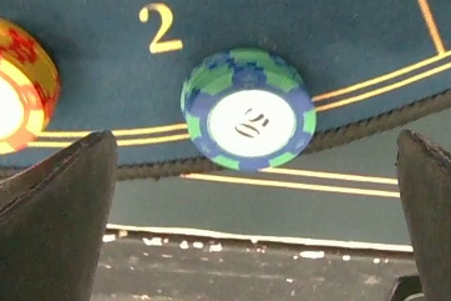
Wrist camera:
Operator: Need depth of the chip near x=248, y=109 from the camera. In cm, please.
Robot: about 16.3 cm
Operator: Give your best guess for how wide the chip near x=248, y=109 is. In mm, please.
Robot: about 38 mm
